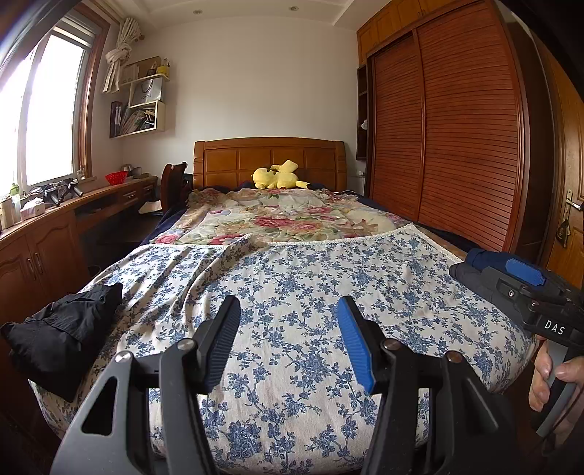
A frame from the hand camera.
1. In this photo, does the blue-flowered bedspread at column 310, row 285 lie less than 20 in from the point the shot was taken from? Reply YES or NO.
NO
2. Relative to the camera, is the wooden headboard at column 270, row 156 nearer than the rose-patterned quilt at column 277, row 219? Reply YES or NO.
NO
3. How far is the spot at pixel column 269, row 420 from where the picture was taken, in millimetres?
roughly 247 mm
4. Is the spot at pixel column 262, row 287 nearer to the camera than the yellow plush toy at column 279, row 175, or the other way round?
the spot at pixel column 262, row 287
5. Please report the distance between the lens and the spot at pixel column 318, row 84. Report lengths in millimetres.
roughly 1828 mm
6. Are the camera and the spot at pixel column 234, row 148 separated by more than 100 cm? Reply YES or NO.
YES
